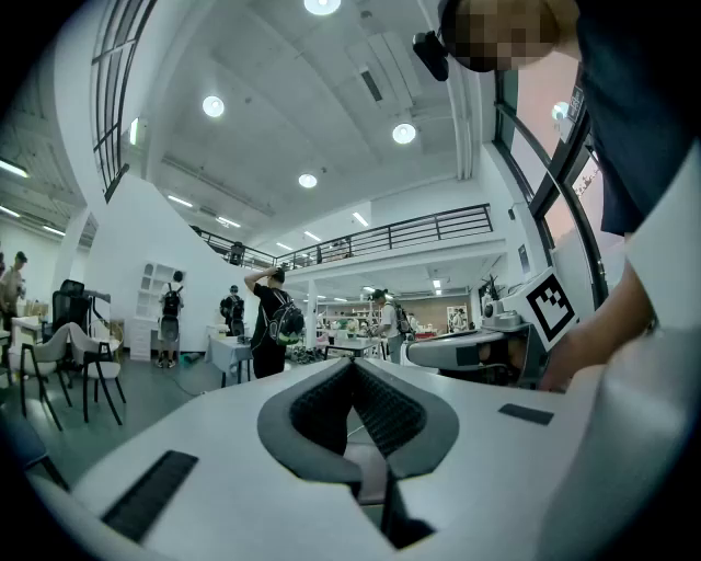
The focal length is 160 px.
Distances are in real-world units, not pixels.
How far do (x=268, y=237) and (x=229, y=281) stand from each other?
5.34m

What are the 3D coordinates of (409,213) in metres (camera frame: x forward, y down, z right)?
(4.937, -2.064, 1.881)

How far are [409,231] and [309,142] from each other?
13.701 feet

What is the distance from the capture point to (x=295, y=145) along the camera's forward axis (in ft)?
14.08

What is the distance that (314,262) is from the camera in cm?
652.5

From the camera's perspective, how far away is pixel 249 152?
4.26 m

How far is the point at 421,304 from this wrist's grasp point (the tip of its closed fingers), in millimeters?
8794

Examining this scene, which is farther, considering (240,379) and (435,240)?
(435,240)

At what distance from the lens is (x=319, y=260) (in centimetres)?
635.3

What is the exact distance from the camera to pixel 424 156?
14.889ft

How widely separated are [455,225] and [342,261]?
3489 millimetres

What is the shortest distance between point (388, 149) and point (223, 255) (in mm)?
7201

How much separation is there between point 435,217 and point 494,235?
5.493 feet

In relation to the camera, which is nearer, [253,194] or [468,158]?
[468,158]

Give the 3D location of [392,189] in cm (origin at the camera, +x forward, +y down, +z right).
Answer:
(524.7, -306.8, 147.0)

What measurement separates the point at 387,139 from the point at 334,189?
2.78 metres

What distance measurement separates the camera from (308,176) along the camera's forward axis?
4.52m

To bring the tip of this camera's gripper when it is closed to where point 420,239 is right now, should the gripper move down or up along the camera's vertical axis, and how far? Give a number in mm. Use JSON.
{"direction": "up", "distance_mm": 1162}

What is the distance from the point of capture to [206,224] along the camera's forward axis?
23.123ft

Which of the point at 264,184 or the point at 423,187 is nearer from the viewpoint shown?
the point at 423,187

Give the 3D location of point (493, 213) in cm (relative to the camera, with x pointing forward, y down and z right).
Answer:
(336.5, -168.3, 372.7)

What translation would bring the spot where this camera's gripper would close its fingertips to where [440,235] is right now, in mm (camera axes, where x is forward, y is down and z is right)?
(4071, -1234, 2498)

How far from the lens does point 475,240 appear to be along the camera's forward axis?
3453 mm

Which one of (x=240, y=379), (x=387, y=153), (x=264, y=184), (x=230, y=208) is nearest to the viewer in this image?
(x=240, y=379)

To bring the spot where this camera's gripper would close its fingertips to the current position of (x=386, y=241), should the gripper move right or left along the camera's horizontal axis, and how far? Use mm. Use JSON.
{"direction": "right", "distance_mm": 1118}

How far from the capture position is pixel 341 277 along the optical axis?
5.60 m

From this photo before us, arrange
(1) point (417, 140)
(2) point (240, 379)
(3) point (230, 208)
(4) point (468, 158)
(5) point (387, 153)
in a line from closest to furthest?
(2) point (240, 379) → (4) point (468, 158) → (1) point (417, 140) → (5) point (387, 153) → (3) point (230, 208)
